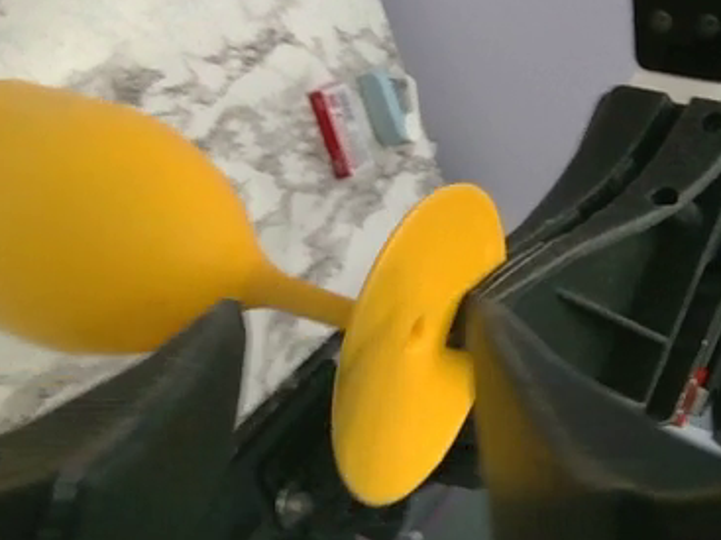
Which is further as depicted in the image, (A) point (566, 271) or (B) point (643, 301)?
(B) point (643, 301)

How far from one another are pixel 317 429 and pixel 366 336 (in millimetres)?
376

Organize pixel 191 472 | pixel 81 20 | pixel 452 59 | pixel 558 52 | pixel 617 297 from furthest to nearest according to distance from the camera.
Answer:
pixel 452 59 > pixel 558 52 > pixel 81 20 > pixel 617 297 > pixel 191 472

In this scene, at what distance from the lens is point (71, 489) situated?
0.07 m

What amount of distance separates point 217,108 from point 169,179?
29.9 cm

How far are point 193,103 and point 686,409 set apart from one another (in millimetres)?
347

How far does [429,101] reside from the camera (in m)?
0.76

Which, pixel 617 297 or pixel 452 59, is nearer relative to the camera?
pixel 617 297

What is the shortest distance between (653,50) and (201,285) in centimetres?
18.2

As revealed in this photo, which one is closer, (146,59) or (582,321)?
(582,321)

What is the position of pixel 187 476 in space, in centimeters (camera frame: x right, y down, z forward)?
(-2.3, 2.8, 10.6)

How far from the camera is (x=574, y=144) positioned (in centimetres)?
71.0

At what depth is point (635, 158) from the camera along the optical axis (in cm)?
24.3

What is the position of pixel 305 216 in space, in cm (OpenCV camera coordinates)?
(-3.9, -3.9, 55.3)

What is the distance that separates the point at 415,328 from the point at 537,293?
0.146ft

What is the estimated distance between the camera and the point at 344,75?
0.62 meters

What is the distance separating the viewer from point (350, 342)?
15.0cm

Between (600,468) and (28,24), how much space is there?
39.3 centimetres

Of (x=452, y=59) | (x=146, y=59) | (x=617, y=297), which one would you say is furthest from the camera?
(x=452, y=59)

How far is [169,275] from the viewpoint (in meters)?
0.20

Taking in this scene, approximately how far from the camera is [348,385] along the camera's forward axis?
15.3cm

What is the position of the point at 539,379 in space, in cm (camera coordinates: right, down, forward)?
(2.4, 1.4, 10.2)

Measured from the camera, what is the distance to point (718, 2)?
0.25 m
